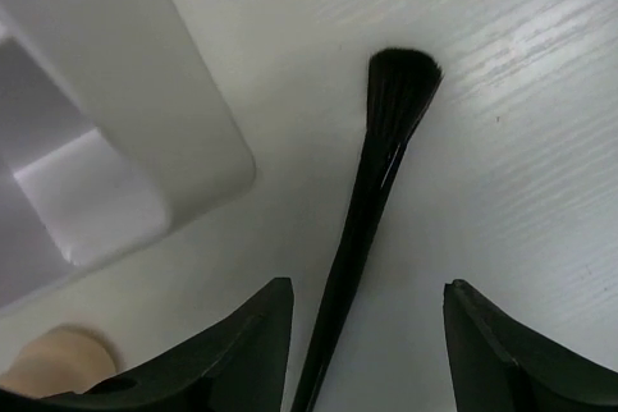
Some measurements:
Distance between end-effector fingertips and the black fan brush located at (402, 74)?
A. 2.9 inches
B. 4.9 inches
A
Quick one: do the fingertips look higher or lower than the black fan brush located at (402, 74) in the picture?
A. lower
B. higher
A
